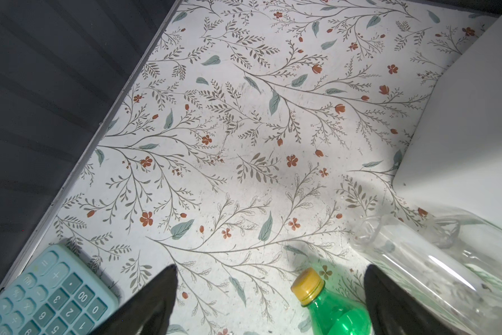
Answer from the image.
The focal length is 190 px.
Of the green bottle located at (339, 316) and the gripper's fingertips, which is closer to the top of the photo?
the gripper's fingertips

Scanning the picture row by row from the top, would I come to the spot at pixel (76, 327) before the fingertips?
no

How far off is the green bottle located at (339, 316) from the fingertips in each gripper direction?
6.4 cm right, 10.0 cm down, 3.5 cm forward

